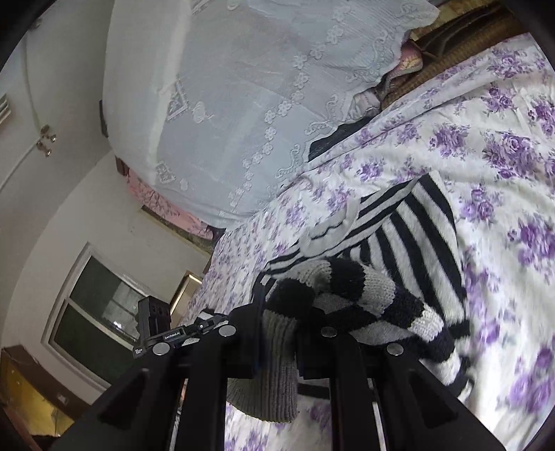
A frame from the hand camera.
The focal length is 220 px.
the surface at [269, 349] vs the surface at [181, 285] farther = the surface at [181, 285]
depth reading for the surface at [340, 343] = 0.07 m
more distant: the surface at [140, 240] or the surface at [405, 233] = the surface at [140, 240]
the surface at [131, 184] distance to camera = 1.62 m
the surface at [109, 305] camera distance = 1.45 m
the surface at [109, 305] to the surface at [131, 184] straight line = 1.15 m
